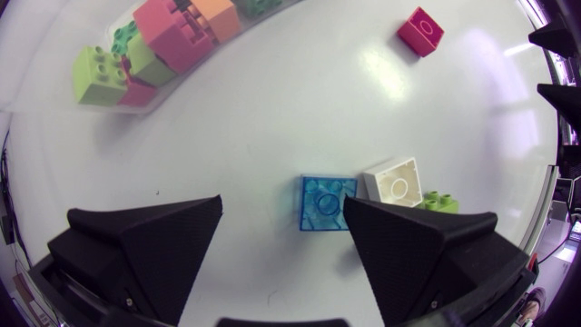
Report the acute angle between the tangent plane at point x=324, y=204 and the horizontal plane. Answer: 3 deg
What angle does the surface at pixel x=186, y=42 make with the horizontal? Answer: 87 deg
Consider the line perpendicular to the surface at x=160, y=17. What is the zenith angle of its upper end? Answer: 7 deg
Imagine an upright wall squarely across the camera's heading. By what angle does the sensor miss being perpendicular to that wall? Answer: 4 deg
